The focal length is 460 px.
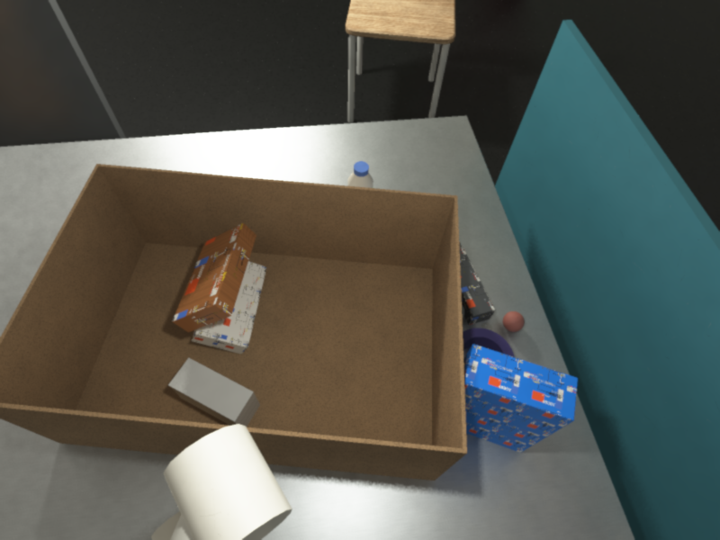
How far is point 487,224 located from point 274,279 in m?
0.474

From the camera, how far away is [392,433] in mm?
751

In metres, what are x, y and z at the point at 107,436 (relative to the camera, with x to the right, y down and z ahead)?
(-0.357, 0.236, 0.645)

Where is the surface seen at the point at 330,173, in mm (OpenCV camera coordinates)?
(-68, -226, 1064)

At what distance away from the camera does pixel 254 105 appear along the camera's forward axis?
2.235 meters

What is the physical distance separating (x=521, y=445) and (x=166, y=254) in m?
0.746

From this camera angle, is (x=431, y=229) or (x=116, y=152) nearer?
(x=431, y=229)

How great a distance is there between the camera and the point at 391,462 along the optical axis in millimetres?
618

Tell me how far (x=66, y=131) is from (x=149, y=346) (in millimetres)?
1354

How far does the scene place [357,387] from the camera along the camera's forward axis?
0.791 meters

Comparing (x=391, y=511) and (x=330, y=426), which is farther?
(x=330, y=426)

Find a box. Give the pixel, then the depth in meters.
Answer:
(216, 279), 0.712 meters

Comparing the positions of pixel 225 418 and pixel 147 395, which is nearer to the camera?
pixel 225 418

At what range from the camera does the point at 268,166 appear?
1068 millimetres

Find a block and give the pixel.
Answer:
[215,393]

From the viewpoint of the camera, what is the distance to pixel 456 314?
641 millimetres

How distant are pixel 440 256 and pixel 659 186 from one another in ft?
1.285

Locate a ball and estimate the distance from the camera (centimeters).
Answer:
[513, 321], 83.3 centimeters

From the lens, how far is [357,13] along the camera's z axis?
6.128 ft

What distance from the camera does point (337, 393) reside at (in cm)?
78.3
